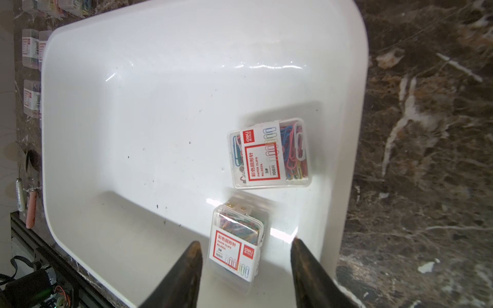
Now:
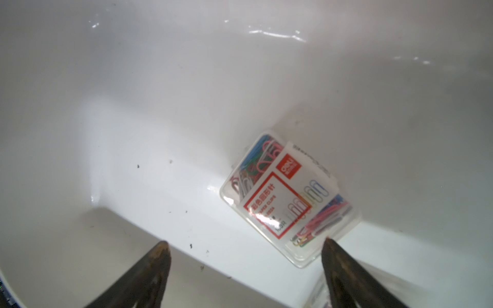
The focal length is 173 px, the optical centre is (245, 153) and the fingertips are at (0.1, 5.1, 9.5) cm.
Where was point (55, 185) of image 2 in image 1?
[81, 172]
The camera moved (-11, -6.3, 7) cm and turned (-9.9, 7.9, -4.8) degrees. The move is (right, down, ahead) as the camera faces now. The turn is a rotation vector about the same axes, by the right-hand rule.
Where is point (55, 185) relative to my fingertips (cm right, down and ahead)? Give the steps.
Match in image 1: (81, 172)
Lens distortion: small
Without the rotation = (81, 172) rotated by (9.9, -7.9, 4.8) degrees = (28, 125)
Parallax in y = 125 - 185 = -60 px
Pixels from centre = 125 - 153 = -28 px
Depth = (focal length * move down - pixels from centre * move ahead) / parallax = (173 * (-6.3) - (-28) * 7) / (-60) = (-1089.9 - (-196)) / (-60) = -893.9 / (-60) = 14.9 cm
Right of the camera: about -16.5 cm
Down from the camera: about 2.6 cm
From the fingertips = (right, down, depth) - fingertips = (-16.5, 2.6, 14.9) - (0.1, 5.1, 9.5) = (-16.6, -2.5, 5.4) cm
If I closed now, would that point be between the fingertips? no
